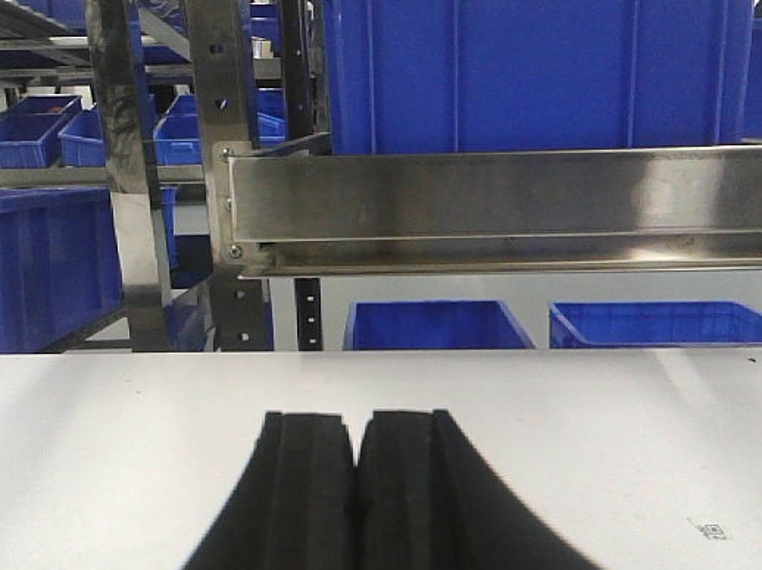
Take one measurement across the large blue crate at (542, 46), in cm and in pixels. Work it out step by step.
Real span ~ 33.0 cm
Opposite edges: (329, 52), (749, 41)
Span in the image = sqrt((749 - 329)**2 + (52 - 41)**2) = 420 px
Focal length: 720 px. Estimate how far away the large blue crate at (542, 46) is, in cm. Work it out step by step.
Depth = focal length * real span / span in the image = 720 * 33.0 / 420 = 56.6 cm
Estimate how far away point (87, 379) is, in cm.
59.8
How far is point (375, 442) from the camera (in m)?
0.10
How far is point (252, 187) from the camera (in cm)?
59.4
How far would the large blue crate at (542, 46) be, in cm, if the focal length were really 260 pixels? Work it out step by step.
Depth = focal length * real span / span in the image = 260 * 33.0 / 420 = 20.4 cm
